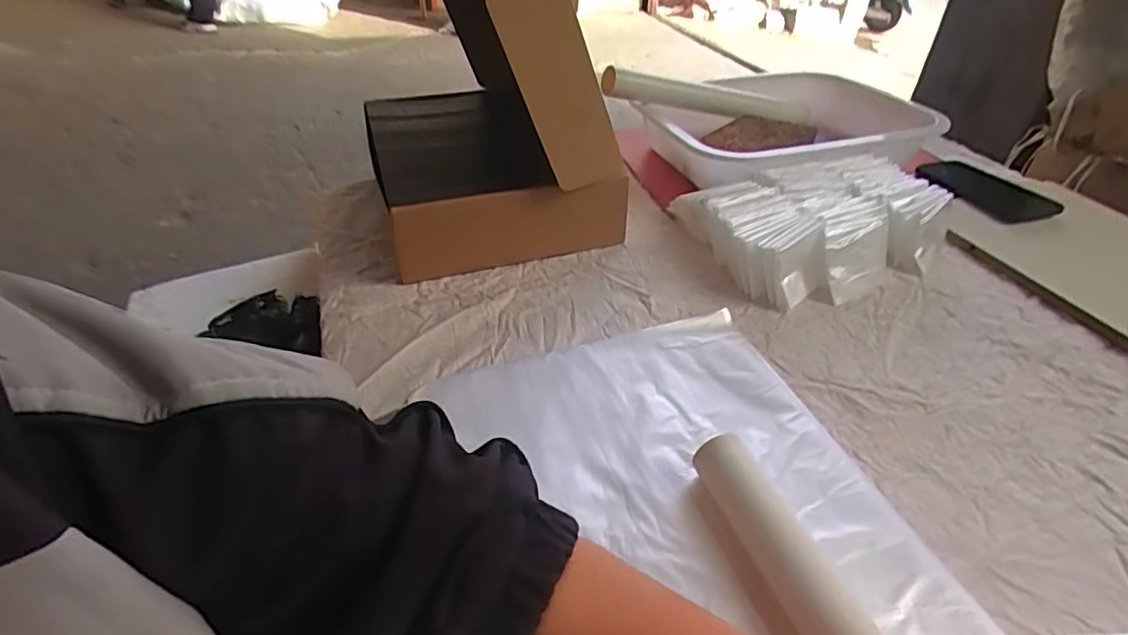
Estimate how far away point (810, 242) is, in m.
0.65
